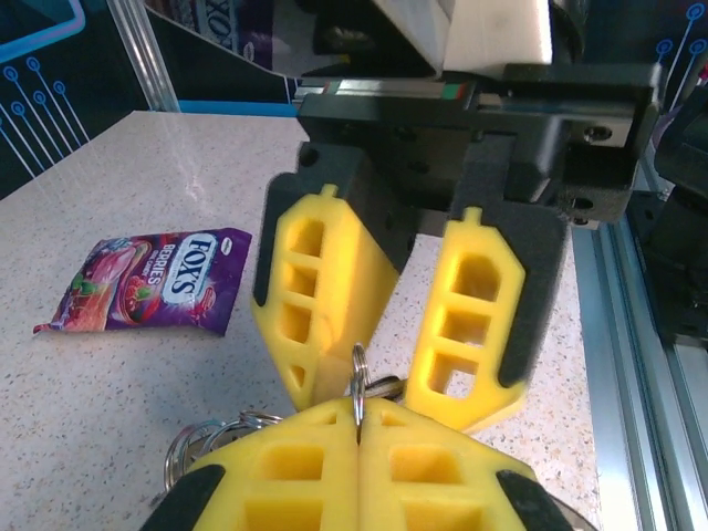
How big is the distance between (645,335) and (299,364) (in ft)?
1.071

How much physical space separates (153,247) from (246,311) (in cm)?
11.7

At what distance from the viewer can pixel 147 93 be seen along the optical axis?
0.771 metres

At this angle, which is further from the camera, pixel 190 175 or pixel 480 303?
pixel 190 175

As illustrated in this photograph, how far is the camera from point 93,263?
15.91 inches

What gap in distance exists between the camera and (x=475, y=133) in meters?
0.102

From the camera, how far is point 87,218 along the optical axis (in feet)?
1.701

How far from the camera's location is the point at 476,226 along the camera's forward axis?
9.7 centimetres

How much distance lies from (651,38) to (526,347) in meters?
0.630

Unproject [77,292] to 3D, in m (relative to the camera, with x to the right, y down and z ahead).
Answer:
(-0.245, 0.025, 0.379)

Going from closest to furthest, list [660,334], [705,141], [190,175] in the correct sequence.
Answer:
[705,141] → [660,334] → [190,175]

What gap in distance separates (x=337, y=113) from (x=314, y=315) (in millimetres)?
55

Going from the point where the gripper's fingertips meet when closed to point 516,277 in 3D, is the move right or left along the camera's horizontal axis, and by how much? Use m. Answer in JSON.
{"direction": "right", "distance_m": 0.034}

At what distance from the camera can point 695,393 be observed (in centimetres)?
29.5

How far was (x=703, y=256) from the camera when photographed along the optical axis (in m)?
0.346

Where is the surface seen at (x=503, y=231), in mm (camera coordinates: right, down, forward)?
(33, -7, 94)

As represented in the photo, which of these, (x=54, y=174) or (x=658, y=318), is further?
(x=54, y=174)

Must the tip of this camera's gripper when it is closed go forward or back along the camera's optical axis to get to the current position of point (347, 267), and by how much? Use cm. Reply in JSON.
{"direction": "forward", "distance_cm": 2.8}

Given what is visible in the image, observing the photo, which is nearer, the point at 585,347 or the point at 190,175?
the point at 585,347

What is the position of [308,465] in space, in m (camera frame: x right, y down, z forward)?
(-0.008, 0.034, 0.072)

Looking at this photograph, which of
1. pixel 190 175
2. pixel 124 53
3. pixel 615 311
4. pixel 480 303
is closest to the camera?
pixel 480 303

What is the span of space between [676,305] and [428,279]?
198 mm

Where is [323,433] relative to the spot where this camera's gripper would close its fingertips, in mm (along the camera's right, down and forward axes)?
(-7, -5, -19)

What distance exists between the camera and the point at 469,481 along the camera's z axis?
0.061m

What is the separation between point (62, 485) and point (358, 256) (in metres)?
0.293

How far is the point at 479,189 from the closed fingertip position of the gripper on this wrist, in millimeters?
58

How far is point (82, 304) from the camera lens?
36.9cm
